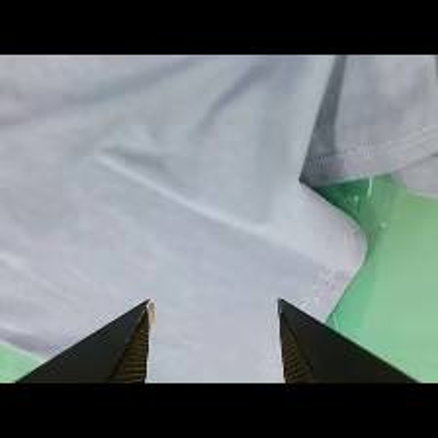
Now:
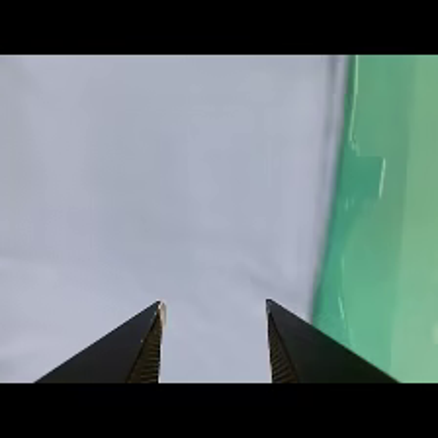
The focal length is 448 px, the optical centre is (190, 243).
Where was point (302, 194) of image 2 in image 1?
hidden
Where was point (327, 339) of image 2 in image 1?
on the gripper
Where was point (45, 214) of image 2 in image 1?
hidden
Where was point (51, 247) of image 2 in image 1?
hidden
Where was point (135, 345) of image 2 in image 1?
on the gripper
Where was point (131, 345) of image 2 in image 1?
on the gripper
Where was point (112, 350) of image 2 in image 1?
on the gripper
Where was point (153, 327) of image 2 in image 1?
on the gripper
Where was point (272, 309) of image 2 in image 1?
on the gripper
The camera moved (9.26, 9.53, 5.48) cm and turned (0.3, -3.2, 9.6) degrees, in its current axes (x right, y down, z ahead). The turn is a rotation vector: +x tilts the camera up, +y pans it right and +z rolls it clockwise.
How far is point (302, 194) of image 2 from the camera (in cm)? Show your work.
Match in image 1: hidden, so can't triangulate
Depth by eye ~ 27.2 cm
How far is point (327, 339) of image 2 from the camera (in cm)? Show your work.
Match in image 1: it moves with the camera, so can't triangulate
Depth by eye ~ 13.2 cm
